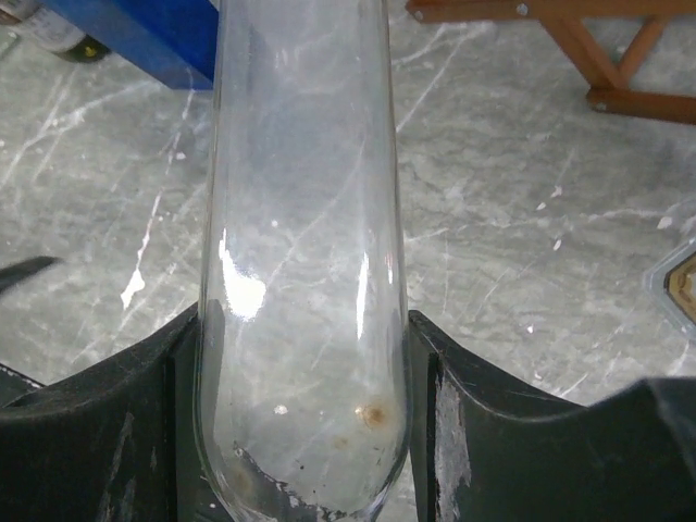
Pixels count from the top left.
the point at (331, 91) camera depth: 0.129 metres
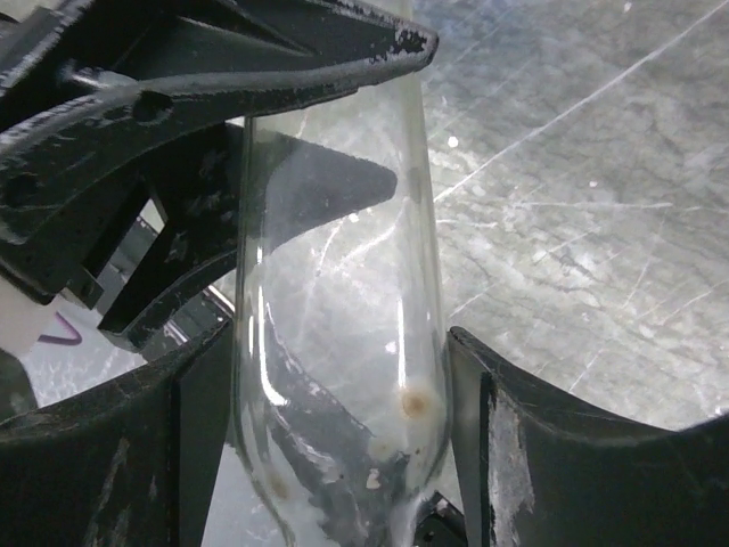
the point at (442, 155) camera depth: 0.358 metres
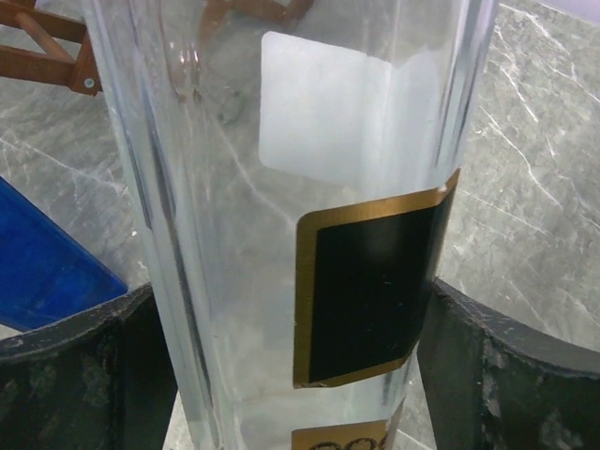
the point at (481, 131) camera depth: 0.395 metres
